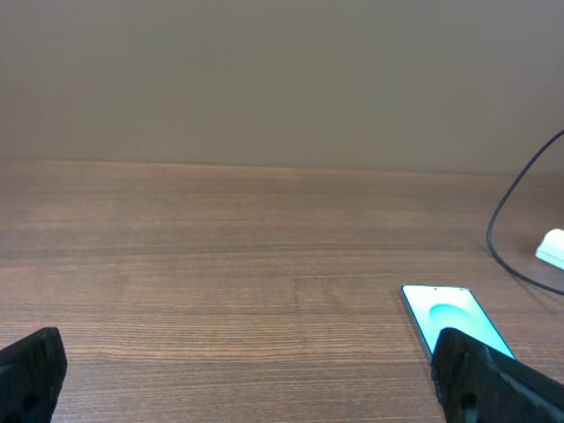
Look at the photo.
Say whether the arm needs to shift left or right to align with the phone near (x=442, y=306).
Right.

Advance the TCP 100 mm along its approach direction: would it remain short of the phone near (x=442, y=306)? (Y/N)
Y.

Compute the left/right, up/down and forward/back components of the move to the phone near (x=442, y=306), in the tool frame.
178 mm to the right, 163 mm down and 211 mm forward.

